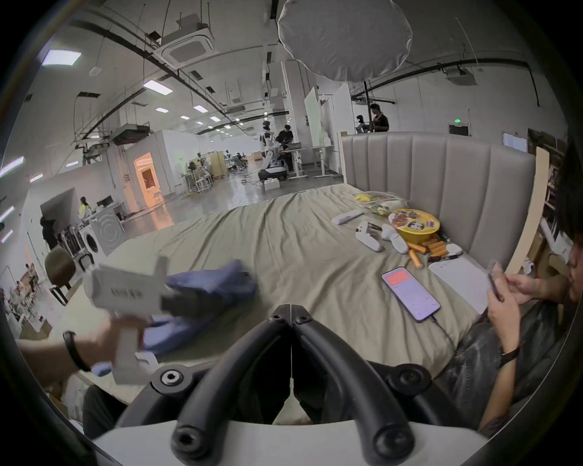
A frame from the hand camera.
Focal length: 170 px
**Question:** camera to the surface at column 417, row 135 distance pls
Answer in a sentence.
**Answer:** Along the camera's viewing axis, the surface at column 417, row 135 is 45.8 centimetres out.

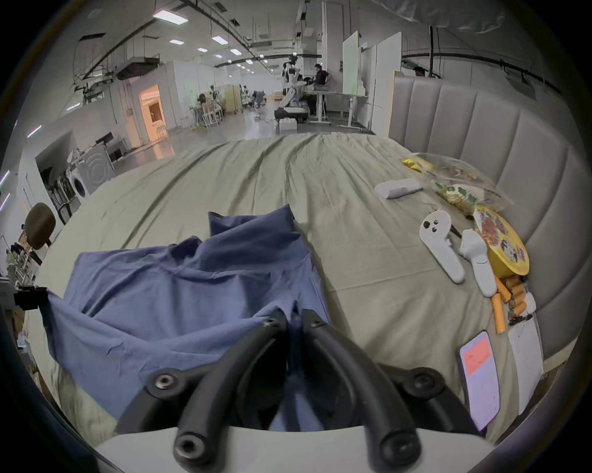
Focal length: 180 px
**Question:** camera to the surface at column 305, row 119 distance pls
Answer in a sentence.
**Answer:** Along the camera's viewing axis, the surface at column 305, row 119 is 308.7 centimetres out.

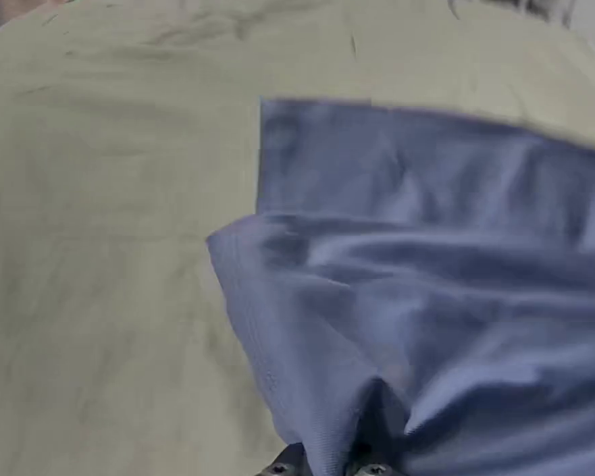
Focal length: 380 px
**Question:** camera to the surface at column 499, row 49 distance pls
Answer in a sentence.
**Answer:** Along the camera's viewing axis, the surface at column 499, row 49 is 42.8 centimetres out.

